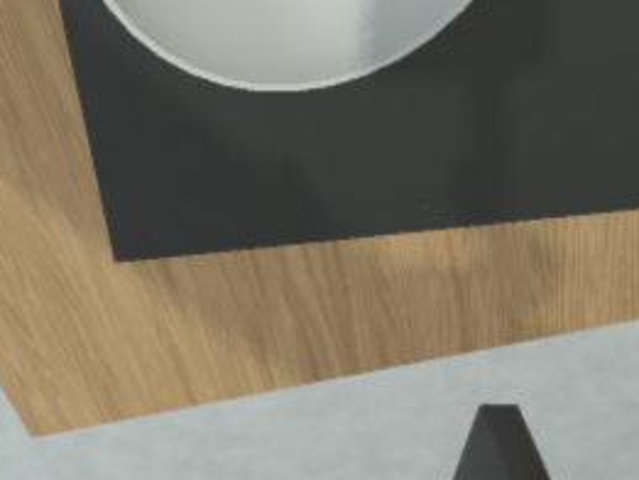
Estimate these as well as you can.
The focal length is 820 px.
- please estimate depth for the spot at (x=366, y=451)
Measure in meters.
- About 1.60 m
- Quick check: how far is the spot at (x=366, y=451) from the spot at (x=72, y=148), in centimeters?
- About 127 cm
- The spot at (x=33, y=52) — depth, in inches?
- About 16 in
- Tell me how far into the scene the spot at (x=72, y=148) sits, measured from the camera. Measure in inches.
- About 17 in
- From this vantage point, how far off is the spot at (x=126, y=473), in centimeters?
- About 156 cm
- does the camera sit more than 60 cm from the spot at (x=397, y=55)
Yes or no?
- No
